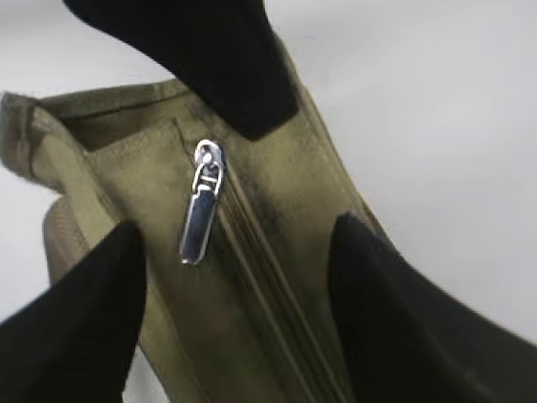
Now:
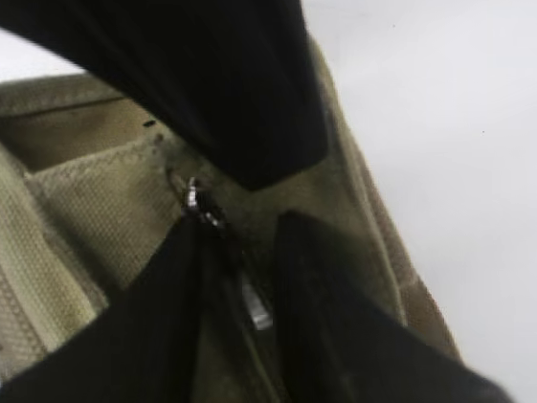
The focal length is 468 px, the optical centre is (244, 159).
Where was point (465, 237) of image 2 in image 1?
[444, 233]
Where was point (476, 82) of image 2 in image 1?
[445, 103]
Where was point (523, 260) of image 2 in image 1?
[496, 251]
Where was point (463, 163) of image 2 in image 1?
[438, 170]
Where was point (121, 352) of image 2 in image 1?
on the gripper
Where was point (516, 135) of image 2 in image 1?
[483, 145]
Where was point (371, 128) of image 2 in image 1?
[358, 145]
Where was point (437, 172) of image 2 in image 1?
[417, 179]
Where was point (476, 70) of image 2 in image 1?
[444, 93]
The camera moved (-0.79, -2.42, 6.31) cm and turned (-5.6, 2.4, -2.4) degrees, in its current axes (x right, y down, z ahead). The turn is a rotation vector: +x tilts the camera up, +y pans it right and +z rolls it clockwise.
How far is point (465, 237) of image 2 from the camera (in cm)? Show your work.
In image 1: (444, 233)
Lens distortion: small
With the camera's turn undone = (444, 233) rotated by (5.6, -2.4, 2.4) degrees = (417, 194)
Disparity in x = 417 − 465 = -48 px
Pixels from centre = 417 − 244 = 173 px
Depth = (focal length × move right − pixels from centre × move ahead) ÷ disparity = (468 × (-0.79) − 173 × 6.31) ÷ (-48) = (-369.72 − 1091.63) ÷ (-48) = -1461.35 ÷ (-48) = 30.4 cm
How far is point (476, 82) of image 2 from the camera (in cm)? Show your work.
In image 1: (445, 103)
Lens distortion: small
With the camera's turn undone = (445, 103) rotated by (5.6, -2.4, 2.4) degrees = (428, 65)
Disparity in x = 428 − 476 = -48 px
Pixels from centre = 428 − 244 = 184 px
Depth = (focal length × move right − pixels from centre × move ahead) ÷ disparity = (468 × (-0.79) − 184 × 6.31) ÷ (-48) = (-369.72 − 1161.04) ÷ (-48) = -1530.76 ÷ (-48) = 31.9 cm
